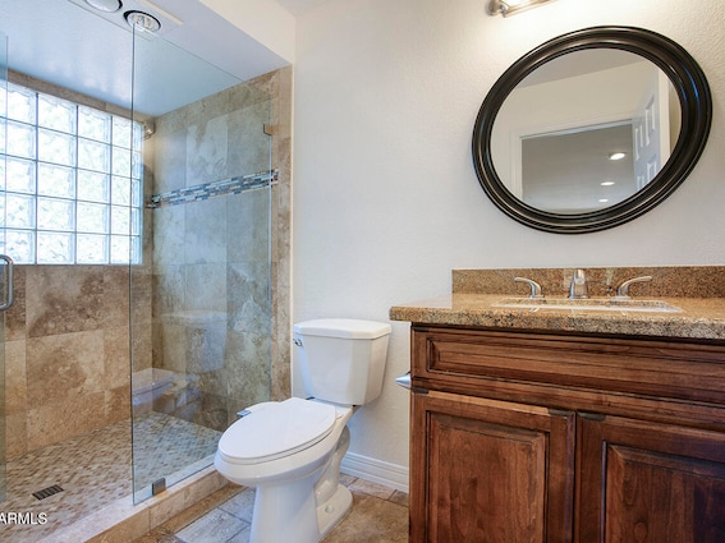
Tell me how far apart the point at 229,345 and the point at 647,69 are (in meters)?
2.35

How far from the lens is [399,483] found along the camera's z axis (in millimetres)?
1776

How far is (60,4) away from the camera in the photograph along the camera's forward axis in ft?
5.54

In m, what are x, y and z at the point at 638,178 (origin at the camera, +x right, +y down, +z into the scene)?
(0.99, -0.33, 1.30)

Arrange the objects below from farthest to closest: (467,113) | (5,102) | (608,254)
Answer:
(5,102)
(467,113)
(608,254)

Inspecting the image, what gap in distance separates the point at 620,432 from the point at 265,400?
5.88ft

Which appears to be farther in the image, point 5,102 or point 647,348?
point 5,102

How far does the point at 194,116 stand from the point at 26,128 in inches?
40.4

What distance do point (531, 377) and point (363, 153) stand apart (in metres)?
1.36

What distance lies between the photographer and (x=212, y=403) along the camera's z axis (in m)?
2.20

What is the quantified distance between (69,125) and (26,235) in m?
0.78

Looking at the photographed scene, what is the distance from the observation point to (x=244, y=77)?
228cm

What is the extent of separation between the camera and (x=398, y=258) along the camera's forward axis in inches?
69.9

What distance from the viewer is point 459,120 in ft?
5.33

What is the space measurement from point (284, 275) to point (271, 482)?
3.79 ft

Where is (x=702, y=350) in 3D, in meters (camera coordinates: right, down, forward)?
(0.70, 0.16, 0.75)

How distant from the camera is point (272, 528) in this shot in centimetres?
129

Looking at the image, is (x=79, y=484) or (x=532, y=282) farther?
(x=79, y=484)

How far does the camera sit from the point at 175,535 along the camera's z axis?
4.83 ft

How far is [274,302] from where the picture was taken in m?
2.15

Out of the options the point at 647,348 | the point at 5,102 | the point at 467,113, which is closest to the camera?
the point at 647,348

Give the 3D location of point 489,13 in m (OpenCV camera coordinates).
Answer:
(0.54, -1.10, 1.56)

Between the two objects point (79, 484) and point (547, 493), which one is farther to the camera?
point (79, 484)
